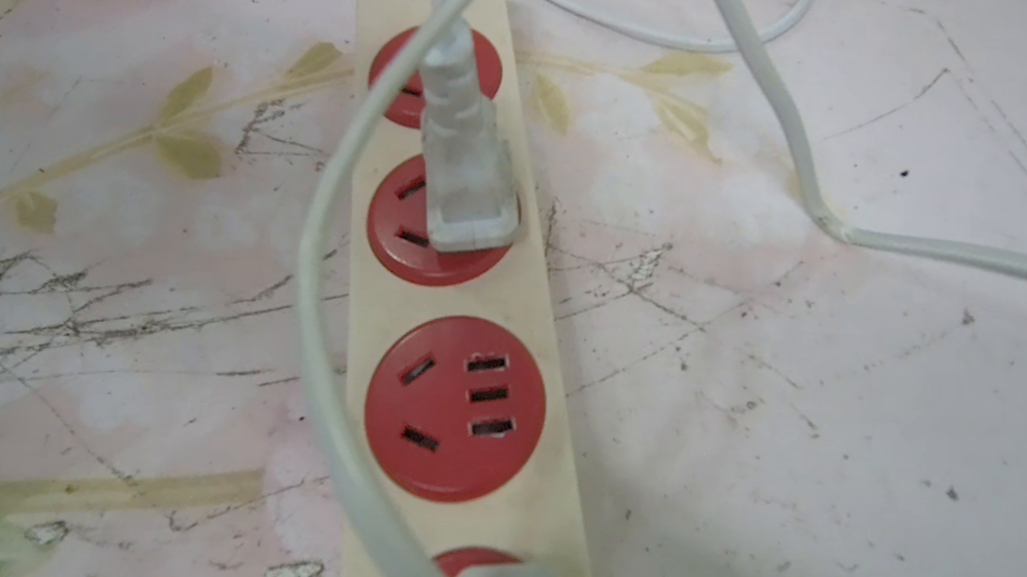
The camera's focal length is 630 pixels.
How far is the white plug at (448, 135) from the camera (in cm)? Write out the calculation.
Real size ≈ 1.6 cm
Endpoints: (422, 137), (497, 132)
Size in pixels = √((497 − 422)² + (137 − 132)²) = 75 px
Distance = focal length × real size / size in pixels = 630 × 1.6 / 75 = 13.4 cm
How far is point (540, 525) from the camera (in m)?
0.116
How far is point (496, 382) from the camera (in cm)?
12.9
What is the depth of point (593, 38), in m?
0.219
